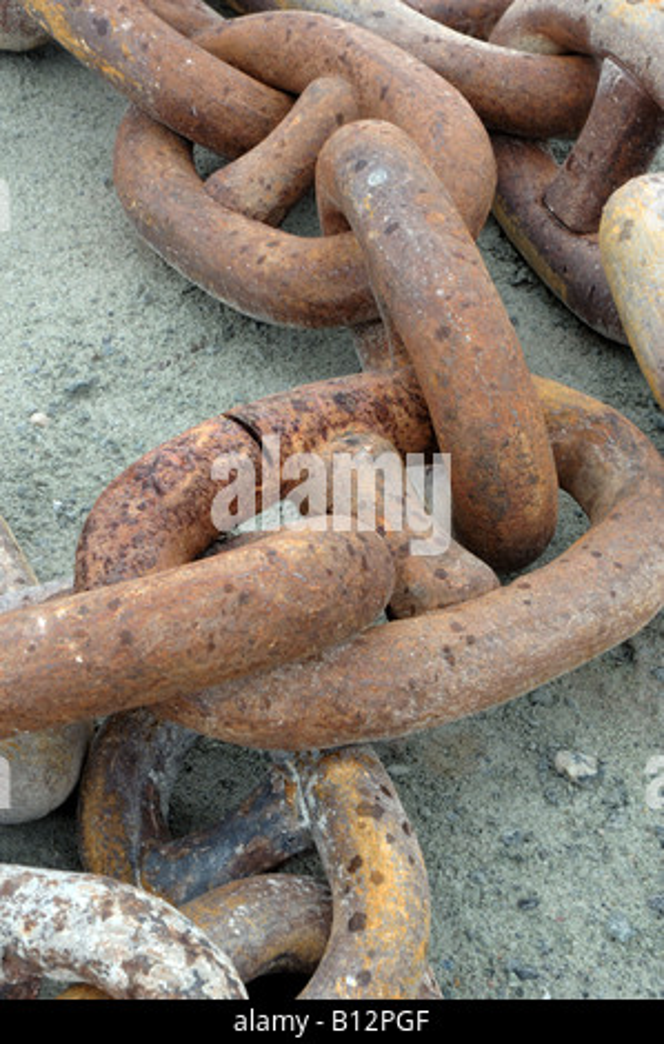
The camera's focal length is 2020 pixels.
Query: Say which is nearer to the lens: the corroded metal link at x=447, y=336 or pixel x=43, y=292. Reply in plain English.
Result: That's the corroded metal link at x=447, y=336.
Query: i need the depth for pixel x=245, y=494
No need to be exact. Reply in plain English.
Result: About 1.5 meters.
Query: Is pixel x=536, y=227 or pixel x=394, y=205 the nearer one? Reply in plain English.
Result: Looks like pixel x=394, y=205.
